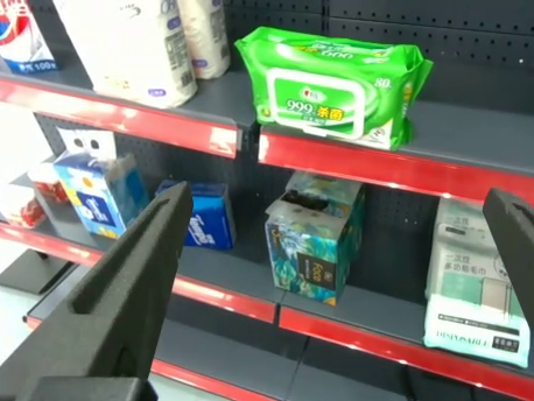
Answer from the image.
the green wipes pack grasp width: 11.7 cm
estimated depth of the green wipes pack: 43.1 cm
